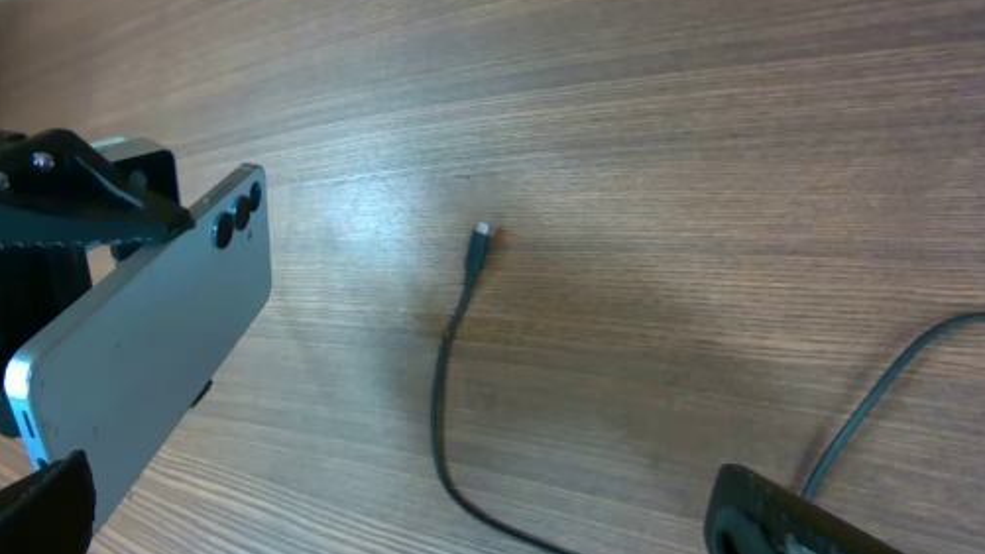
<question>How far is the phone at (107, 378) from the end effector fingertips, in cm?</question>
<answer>12.7 cm.</answer>
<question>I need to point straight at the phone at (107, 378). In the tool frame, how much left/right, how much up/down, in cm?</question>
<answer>Left by 8.7 cm / down by 3.9 cm.</answer>
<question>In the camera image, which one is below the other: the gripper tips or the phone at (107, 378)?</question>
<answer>The gripper tips.</answer>
